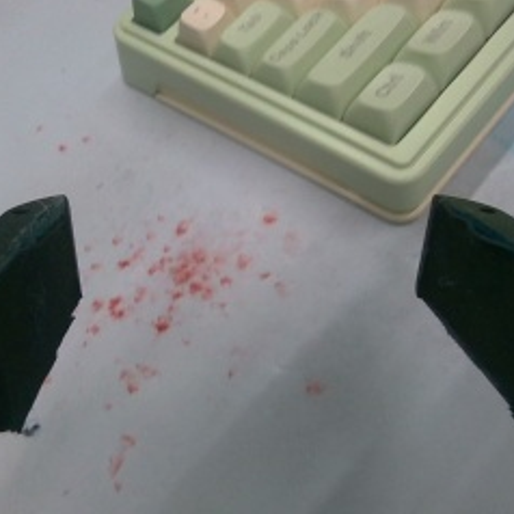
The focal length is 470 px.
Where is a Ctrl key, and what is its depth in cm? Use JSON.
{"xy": [391, 104], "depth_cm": 12.8}
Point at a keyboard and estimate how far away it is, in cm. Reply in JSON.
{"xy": [363, 85], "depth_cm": 14.0}
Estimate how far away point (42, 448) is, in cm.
14.5
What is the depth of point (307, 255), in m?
0.148
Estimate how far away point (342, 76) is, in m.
0.137
